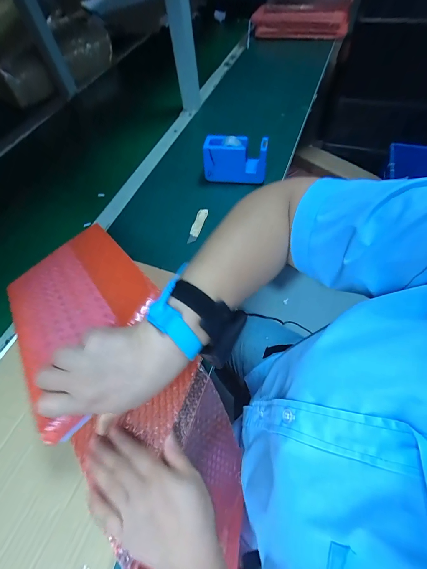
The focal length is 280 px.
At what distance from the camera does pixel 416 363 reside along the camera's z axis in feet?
0.630

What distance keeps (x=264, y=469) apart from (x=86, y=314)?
0.275 meters

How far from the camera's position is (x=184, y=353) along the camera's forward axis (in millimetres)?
269

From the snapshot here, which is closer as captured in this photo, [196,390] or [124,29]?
[196,390]

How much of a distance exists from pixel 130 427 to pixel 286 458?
0.681ft

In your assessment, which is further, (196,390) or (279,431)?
(196,390)

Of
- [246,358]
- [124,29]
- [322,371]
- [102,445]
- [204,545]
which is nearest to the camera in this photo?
[322,371]

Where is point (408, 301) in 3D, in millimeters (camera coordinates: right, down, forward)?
(152, 14, 215)

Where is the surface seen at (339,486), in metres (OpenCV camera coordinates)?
(0.089, 0.143, 0.195)

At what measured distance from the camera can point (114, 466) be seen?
0.319 meters

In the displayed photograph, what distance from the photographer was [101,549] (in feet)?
0.989

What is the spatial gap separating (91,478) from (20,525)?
0.323ft

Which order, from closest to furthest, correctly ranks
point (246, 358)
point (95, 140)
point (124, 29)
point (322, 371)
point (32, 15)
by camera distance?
point (322, 371)
point (246, 358)
point (32, 15)
point (95, 140)
point (124, 29)

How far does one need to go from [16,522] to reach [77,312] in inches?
9.84

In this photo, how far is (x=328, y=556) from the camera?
0.568 feet

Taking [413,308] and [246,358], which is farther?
[246,358]

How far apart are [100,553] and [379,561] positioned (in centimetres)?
29.2

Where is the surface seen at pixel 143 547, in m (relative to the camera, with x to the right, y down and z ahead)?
(-0.071, 0.267, 0.280)

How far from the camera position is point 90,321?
0.354 m

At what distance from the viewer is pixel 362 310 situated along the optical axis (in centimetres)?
24.0

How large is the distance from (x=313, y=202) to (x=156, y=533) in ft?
1.224

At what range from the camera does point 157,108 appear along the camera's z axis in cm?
85.9

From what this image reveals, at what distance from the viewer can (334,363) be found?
23.6 cm
